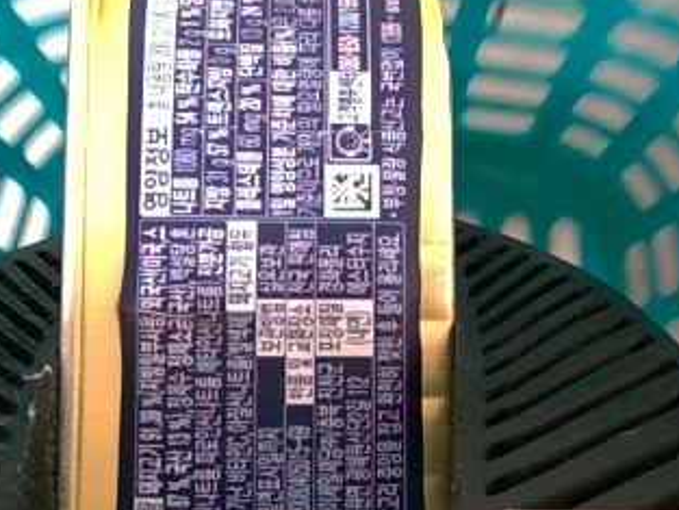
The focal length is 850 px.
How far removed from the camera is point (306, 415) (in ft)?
0.343

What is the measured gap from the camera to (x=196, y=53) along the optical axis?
0.352 feet

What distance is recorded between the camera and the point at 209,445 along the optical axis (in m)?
0.103

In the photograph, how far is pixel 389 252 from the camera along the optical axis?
0.107 meters

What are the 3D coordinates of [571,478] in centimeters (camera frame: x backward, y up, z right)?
(-8.4, -2.2, 2.3)

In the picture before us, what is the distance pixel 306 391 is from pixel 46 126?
0.197m

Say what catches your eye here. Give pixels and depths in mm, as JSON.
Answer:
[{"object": "can", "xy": [276, 276], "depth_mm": 105}]

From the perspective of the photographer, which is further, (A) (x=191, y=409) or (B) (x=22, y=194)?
(B) (x=22, y=194)

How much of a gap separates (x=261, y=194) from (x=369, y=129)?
16 mm

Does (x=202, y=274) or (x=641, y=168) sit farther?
(x=641, y=168)

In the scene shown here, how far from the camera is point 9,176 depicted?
258 mm

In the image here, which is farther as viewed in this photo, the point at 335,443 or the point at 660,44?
the point at 660,44

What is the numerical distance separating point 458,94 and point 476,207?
51 millimetres

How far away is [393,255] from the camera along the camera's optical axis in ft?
0.351

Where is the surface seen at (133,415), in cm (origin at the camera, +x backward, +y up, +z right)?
(-10.2, -1.9, -2.5)

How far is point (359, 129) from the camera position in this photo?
4.26 inches

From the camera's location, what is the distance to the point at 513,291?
115 millimetres

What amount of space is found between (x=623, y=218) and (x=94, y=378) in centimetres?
24.1
